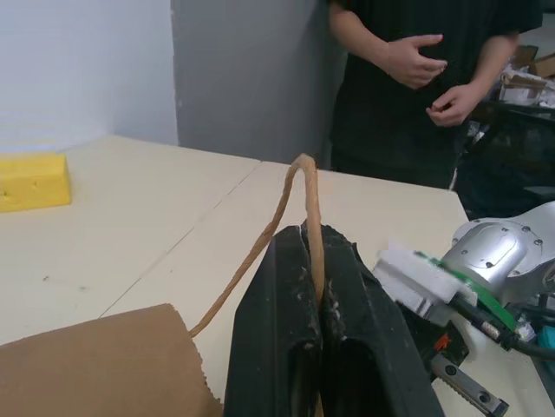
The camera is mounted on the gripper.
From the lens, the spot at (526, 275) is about 8in away.
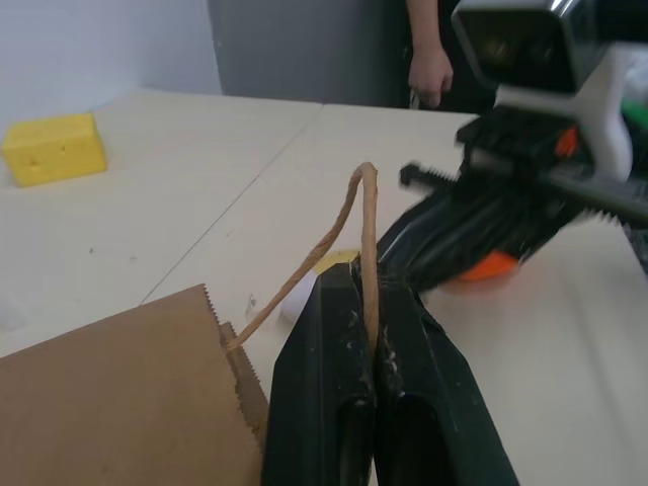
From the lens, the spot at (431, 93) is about 33in away.
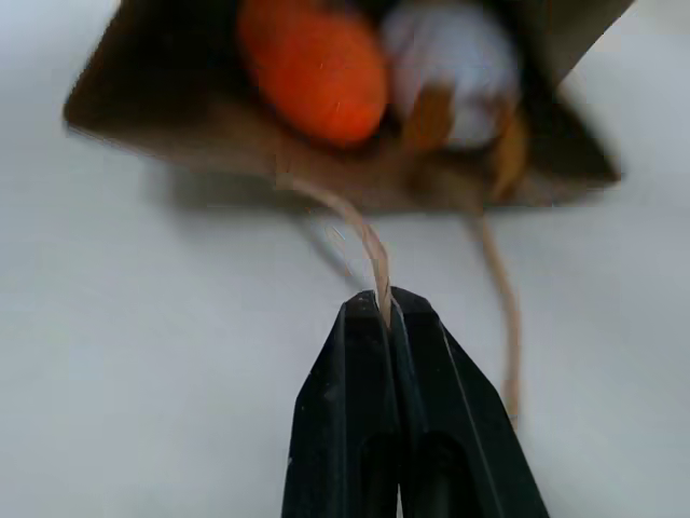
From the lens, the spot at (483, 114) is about 6in away.
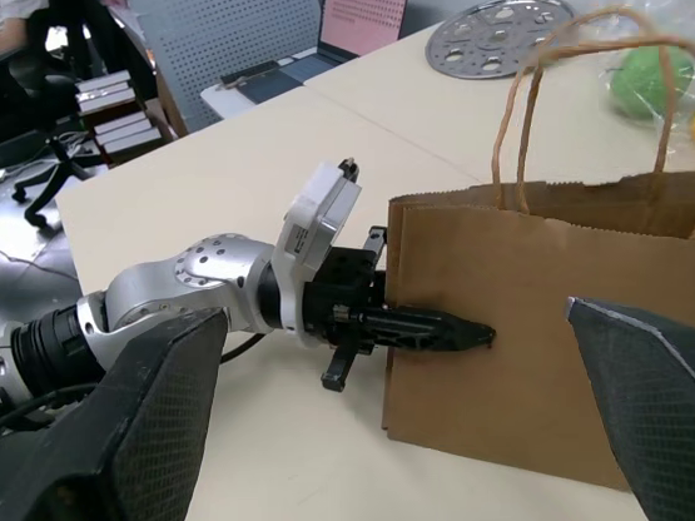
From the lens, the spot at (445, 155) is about 21in away.
